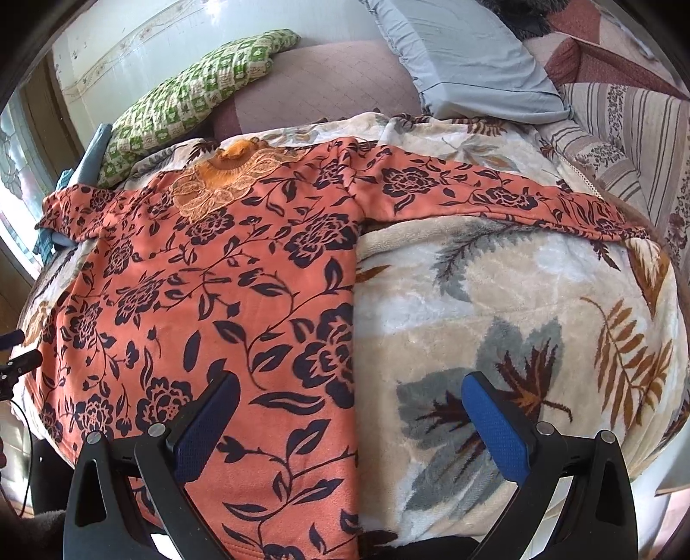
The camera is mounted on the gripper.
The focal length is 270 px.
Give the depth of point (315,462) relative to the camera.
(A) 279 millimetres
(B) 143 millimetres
(B)
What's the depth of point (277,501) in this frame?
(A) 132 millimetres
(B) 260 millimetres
(A)
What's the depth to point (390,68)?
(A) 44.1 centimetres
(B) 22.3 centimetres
(A)
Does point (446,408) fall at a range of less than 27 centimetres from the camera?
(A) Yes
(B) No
(A)
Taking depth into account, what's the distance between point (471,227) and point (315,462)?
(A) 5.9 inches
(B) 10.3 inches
(B)
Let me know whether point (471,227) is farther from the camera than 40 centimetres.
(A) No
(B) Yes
(A)
